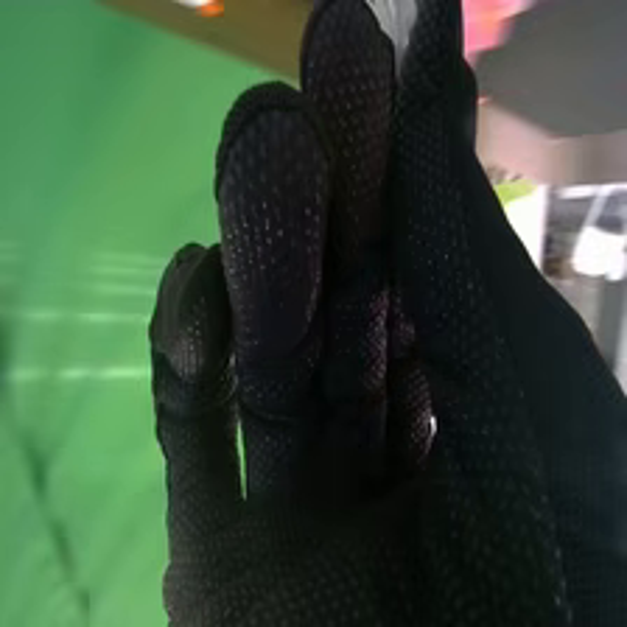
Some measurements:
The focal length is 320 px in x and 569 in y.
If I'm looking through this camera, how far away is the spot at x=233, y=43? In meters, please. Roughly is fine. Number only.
0.32
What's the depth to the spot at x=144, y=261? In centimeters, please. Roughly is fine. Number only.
103
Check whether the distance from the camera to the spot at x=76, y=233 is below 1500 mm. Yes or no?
Yes.
